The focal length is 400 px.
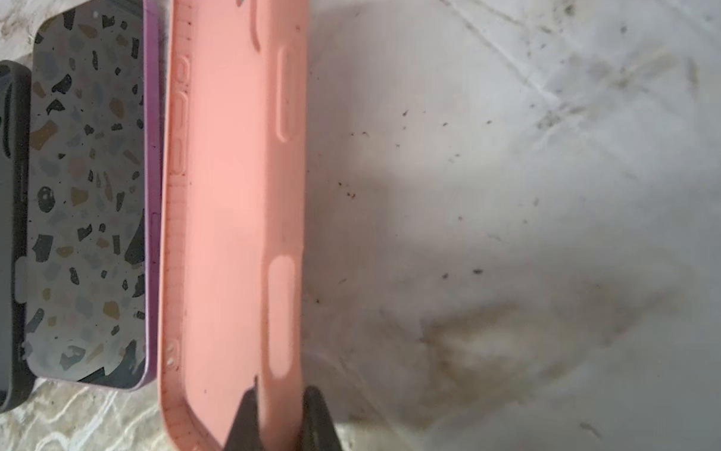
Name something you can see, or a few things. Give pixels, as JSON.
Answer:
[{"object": "empty pink phone case", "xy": [233, 198]}]

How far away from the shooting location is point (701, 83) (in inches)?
4.11

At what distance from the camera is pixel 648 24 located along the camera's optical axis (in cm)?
10.7

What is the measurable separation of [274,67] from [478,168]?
0.210 feet

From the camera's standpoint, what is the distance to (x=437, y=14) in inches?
4.66

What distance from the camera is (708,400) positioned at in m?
0.105

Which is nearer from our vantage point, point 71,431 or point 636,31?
point 636,31

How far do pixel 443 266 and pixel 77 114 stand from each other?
0.494ft

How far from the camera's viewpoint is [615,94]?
4.26 inches

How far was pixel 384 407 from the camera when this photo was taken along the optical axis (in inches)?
4.79

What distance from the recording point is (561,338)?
0.111m

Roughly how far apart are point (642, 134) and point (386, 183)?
0.196 ft

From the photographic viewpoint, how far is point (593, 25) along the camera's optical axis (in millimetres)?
109

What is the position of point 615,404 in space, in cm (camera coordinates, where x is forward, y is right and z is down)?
(10.9, 5.5, 3.7)

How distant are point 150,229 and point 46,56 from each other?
0.314ft

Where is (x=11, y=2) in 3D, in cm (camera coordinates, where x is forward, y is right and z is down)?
(17.3, -18.7, -11.2)

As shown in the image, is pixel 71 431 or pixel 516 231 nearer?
pixel 516 231
